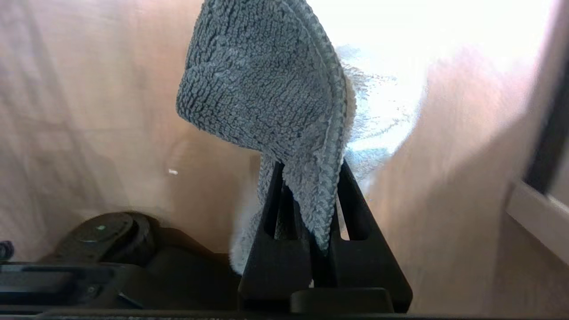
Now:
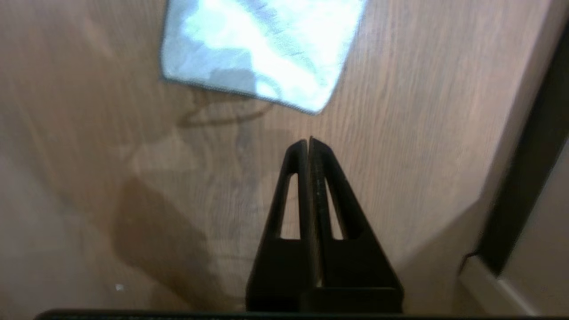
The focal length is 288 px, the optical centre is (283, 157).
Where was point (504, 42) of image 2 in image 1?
out of view
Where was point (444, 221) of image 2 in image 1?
[486, 136]
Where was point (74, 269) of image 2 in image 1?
[140, 147]
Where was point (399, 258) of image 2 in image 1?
[437, 178]
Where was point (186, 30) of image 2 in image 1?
out of view
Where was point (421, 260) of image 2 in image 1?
[461, 185]
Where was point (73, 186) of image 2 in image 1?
[149, 62]
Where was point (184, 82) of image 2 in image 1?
out of view
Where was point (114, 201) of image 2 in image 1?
[179, 81]
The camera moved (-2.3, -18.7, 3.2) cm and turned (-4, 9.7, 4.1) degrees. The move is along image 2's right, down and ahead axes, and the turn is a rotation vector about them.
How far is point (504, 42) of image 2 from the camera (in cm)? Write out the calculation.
Same point in image 1: out of view, so can't triangulate
Depth ≈ 34.4 cm
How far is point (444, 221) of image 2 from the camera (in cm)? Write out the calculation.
Same point in image 1: (486, 136)
Lens distortion: small
Without the rotation = (486, 136) rotated by (4, -9.7, -4.1) degrees = (419, 107)
Parallax in y = 107 - 221 = -114 px
Pixels from centre = 107 - 157 = -50 px
Depth = (focal length · move down - pixels from centre · move ahead) / parallax = (288 · (-18.7) - (-50) · 3.2) / (-114) = (-5385.6 - (-160)) / (-114) = -5225.6 / (-114) = 45.8 cm
